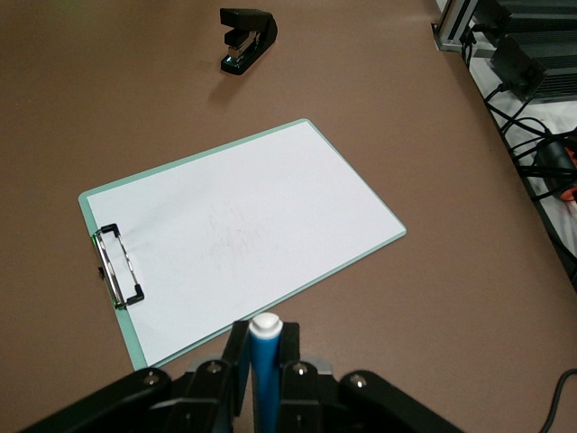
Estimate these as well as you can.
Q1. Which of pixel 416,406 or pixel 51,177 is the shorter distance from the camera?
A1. Pixel 416,406

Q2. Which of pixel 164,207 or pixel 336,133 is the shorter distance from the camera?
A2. Pixel 164,207

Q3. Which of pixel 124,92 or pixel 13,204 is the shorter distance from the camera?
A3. Pixel 13,204

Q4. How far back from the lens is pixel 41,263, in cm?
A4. Approximately 34 cm

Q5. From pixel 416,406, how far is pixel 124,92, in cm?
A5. Approximately 55 cm

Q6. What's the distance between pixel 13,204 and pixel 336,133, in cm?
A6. Approximately 40 cm

